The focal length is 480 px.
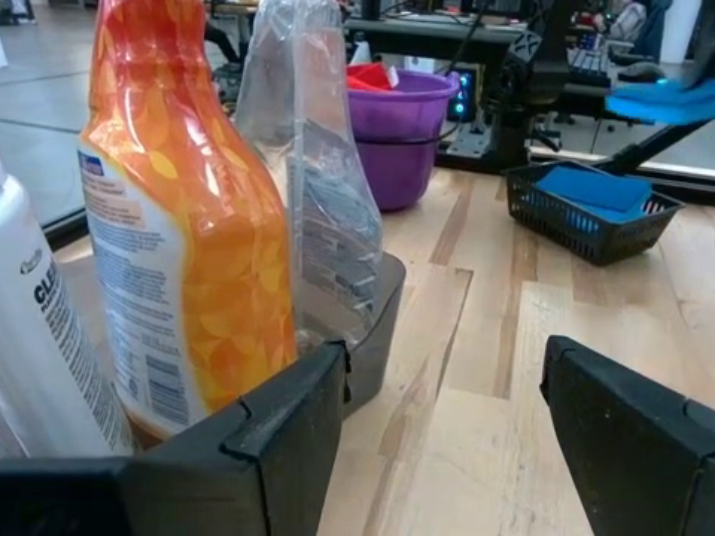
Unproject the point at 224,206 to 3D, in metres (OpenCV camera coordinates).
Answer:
(-0.053, -0.025, 0.199)

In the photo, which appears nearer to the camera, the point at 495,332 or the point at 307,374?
the point at 307,374

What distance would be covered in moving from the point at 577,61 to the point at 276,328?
111.0 cm

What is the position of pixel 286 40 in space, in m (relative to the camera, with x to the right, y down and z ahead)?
(-0.032, -0.105, 0.228)

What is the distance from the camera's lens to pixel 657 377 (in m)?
0.31

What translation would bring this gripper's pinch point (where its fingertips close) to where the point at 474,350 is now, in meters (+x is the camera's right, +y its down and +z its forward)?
(0.062, 0.038, 0.228)

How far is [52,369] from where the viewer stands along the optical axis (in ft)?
0.57

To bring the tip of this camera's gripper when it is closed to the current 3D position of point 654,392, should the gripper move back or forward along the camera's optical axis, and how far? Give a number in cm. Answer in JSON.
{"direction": "back", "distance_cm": 3.5}

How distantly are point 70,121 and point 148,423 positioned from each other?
434.3 cm

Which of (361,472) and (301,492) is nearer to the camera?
(301,492)

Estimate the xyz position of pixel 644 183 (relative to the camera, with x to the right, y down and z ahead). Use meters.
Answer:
(0.291, -0.086, 0.463)

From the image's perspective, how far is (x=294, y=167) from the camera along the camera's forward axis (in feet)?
0.78

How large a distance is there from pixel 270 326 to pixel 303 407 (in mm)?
154

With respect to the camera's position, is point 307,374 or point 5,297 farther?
point 5,297

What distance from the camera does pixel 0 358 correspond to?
161 millimetres

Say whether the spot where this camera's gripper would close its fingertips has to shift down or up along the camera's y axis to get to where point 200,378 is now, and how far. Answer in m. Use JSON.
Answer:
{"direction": "down", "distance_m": 0.028}

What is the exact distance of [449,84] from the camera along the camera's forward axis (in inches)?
21.03

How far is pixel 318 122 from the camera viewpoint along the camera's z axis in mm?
240

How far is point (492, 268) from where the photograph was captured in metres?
0.44

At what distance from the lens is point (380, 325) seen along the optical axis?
10.58 inches

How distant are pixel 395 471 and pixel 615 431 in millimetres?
195

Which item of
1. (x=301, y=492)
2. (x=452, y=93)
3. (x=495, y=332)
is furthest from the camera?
(x=452, y=93)

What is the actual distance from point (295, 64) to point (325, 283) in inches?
4.18

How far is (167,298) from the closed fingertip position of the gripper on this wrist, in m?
0.14

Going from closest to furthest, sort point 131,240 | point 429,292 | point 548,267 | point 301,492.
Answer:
point 301,492 → point 131,240 → point 429,292 → point 548,267

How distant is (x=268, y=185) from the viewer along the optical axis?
0.722ft
